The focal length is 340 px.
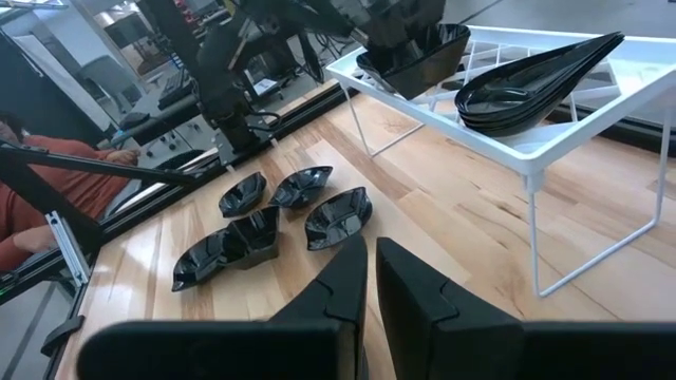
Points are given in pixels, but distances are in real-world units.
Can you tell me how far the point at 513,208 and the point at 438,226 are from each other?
0.08 metres

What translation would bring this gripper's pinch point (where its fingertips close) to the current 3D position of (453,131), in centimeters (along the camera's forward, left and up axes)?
(12.5, -6.9, 6.0)

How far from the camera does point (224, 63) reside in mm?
618

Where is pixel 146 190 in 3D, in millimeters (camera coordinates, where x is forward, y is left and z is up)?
(749, 423, 4)

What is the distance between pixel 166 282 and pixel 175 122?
2.579 ft

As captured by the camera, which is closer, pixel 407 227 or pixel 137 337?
pixel 137 337

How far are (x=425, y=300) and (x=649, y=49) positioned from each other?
0.883 ft

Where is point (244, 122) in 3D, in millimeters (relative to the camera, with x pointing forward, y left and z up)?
(707, 194, 143)

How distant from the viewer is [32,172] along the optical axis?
1.951 ft

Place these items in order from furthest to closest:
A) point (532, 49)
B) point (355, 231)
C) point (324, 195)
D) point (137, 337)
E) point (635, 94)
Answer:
point (324, 195), point (355, 231), point (532, 49), point (635, 94), point (137, 337)

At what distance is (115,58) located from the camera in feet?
10.77

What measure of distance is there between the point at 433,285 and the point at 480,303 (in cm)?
1.0

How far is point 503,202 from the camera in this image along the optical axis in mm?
361

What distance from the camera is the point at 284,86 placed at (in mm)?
3151

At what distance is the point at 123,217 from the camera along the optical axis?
0.71 m

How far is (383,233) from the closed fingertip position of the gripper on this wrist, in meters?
0.29

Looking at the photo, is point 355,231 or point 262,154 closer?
point 355,231

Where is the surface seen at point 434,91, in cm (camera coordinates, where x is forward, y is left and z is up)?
(30.9, -8.7, 9.2)

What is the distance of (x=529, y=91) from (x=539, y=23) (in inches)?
127.35

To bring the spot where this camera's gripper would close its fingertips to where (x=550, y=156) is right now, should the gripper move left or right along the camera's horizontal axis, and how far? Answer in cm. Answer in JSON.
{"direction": "right", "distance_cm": 10.7}

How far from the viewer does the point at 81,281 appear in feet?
1.96

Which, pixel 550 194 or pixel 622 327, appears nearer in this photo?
pixel 622 327

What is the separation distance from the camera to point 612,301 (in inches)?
10.03

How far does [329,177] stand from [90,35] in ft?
13.05

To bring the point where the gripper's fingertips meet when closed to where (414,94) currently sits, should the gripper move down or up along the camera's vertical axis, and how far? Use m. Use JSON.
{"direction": "up", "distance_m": 0.105}

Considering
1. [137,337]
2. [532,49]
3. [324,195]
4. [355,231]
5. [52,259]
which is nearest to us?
[137,337]

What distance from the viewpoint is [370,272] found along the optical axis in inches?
13.93
